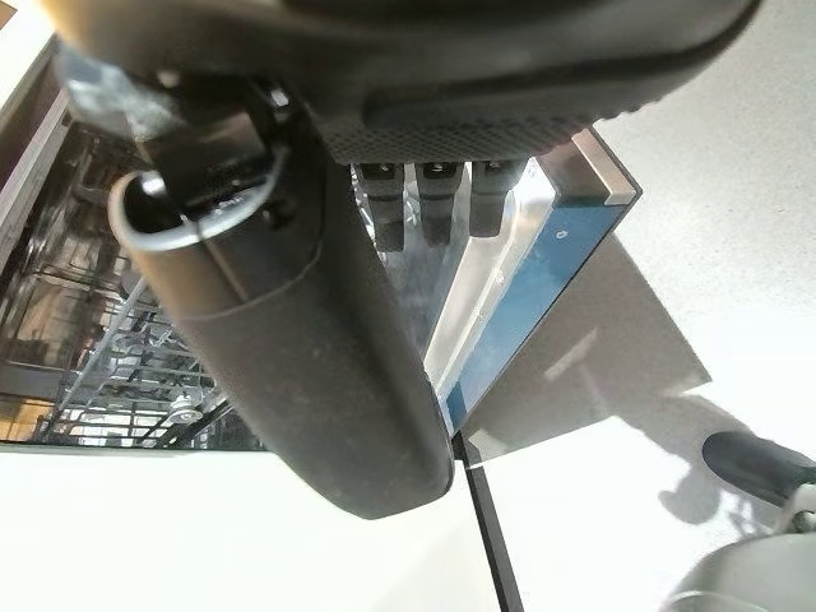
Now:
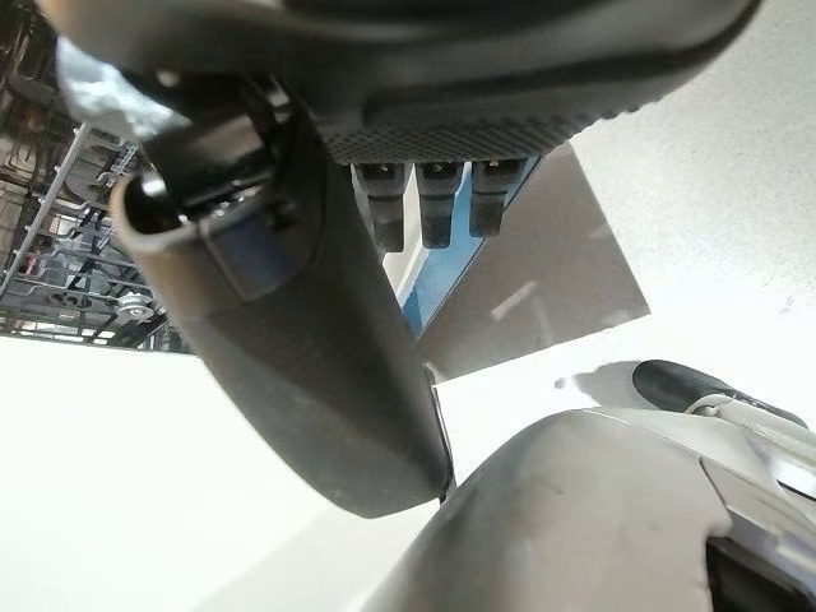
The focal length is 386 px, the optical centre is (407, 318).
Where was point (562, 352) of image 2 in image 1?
[619, 424]
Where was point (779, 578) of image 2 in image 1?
out of view
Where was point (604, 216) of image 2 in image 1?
[645, 278]
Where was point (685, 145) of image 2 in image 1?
[720, 205]
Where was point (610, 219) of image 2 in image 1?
[651, 282]
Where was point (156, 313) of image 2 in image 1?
[205, 415]
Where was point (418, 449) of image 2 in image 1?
on the gripper
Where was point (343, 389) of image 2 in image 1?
on the gripper
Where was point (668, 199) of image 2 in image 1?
[711, 259]
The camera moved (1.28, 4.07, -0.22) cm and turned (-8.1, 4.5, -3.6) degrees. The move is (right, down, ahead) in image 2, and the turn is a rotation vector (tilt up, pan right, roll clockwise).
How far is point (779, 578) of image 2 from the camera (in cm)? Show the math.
In image 1: out of view, so can't triangulate
Estimated depth ≈ 7.8 cm
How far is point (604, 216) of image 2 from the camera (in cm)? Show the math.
In image 1: (645, 278)
Lens distortion: small
With the camera's turn undone = (645, 278) rotated by (8.1, -4.5, 3.6) degrees = (613, 239)
Parallax in y = 239 − 216 = 23 px
Pixels from centre = 239 − 318 = -79 px
Depth = (focal length × move down − pixels from centre × move ahead) ÷ parallax = (386 × 4.07 − (-79) × (-0.22)) ÷ 23 = (1571.02 − 17.38) ÷ 23 = 1553.64 ÷ 23 = 67.5 cm
